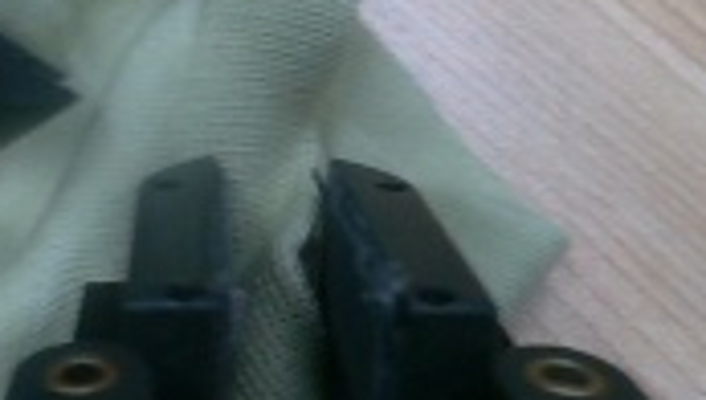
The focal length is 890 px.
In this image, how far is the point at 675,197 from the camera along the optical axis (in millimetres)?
129

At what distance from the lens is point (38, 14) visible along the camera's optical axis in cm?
9.7

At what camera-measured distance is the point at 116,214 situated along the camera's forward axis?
9.1 cm

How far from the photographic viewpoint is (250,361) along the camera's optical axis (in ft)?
0.291

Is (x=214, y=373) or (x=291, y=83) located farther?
(x=291, y=83)

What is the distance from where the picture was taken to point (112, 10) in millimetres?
99

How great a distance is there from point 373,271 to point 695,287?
63 millimetres

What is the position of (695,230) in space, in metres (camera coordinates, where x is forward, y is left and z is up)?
(0.128, -0.044, -0.004)

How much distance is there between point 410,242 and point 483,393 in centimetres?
1.5

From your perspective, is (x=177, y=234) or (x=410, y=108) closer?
(x=177, y=234)

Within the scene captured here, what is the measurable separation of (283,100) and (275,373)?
28 mm

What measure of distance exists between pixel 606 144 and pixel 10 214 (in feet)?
0.266

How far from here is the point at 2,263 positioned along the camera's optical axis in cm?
9.6

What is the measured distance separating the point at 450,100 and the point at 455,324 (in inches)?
2.45

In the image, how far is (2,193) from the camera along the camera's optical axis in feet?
0.325

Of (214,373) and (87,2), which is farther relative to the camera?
(87,2)

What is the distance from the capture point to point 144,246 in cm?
7.6

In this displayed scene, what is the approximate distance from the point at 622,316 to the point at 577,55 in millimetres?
38

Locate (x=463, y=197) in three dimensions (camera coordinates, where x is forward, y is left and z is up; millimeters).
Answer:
(105, -12, 0)

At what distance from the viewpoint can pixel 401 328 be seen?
0.237ft

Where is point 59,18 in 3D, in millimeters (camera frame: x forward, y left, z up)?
(98, 34, 21)
